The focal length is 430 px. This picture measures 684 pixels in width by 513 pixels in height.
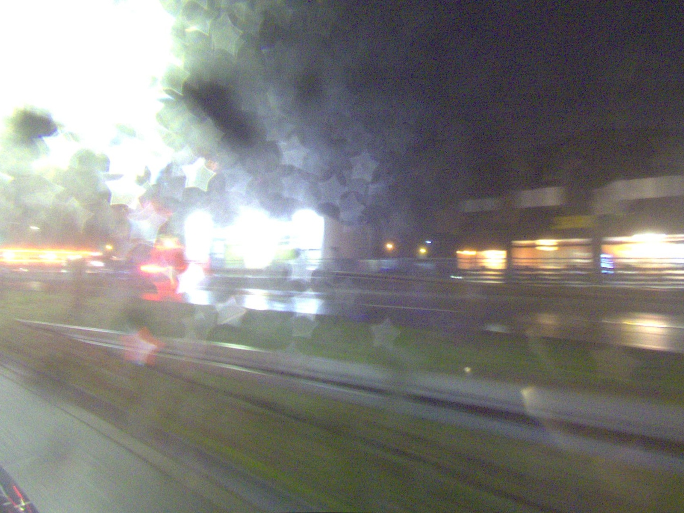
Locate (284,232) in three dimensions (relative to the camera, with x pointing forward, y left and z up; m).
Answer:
(39.35, 5.34, 2.12)

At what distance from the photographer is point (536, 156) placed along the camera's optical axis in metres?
24.9

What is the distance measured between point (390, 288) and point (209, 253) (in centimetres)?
2899

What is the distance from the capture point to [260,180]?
2143 centimetres

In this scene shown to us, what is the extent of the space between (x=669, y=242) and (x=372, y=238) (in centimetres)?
2795

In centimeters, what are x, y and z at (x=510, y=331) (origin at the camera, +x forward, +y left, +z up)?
(853, -330, -142)

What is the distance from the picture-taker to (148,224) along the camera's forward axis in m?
24.8

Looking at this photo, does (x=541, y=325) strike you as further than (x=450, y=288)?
No

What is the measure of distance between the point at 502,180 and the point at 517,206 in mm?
1781

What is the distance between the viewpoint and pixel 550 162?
2449 cm

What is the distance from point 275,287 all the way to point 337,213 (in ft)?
76.4

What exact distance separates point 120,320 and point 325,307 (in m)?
5.57

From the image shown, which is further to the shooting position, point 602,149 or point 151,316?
point 602,149

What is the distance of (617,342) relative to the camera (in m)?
7.02

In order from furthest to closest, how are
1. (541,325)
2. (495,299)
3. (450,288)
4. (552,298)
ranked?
(450,288) > (495,299) > (552,298) > (541,325)

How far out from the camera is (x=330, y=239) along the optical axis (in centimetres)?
3871

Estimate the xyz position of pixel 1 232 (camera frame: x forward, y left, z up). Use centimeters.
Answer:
(1416, 1164, 81)

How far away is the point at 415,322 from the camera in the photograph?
9.51 m

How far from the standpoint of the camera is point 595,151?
23451mm

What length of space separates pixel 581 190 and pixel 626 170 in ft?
7.23

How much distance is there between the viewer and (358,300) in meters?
14.7

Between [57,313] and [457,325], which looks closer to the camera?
[457,325]

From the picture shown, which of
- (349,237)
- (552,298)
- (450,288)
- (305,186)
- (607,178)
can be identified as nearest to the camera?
(552,298)
